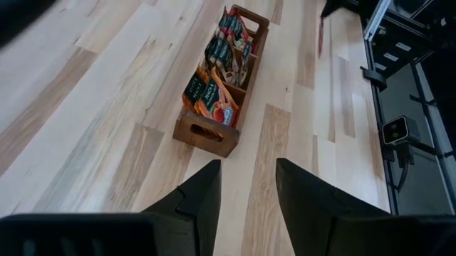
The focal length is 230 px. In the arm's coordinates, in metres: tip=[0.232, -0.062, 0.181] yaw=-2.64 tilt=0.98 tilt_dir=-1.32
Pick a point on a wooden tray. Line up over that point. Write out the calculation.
Wooden tray: at (190, 134)
Spot straight below the gripper: (181, 233)
Gap right in the image ≈ -0.007 m, after correcting for the viewing angle (in raw pixels, the point is right of the landing spot)
Gap up in the image ≈ 0.109 m
Image right, in the arm's axes = (cos(yaw), sin(yaw)) = (cos(-2.64), sin(-2.64)) = (-0.877, -0.481)
Image up, in the arm's axes = (-sin(yaw), cos(yaw)) = (0.481, -0.877)
Move = gap right · image right + gap up · image up = -0.007 · (-0.877, -0.481) + 0.109 · (0.481, -0.877) = (0.059, -0.092) m
Goal = tip + move = (0.232, -0.062) + (0.059, -0.092) = (0.291, -0.154) m
Distance to move = √(0.059² + (-0.092)²) = 0.109 m
Lined up before moving (within 0.02 m)? 0.109 ≥ 0.02, so no
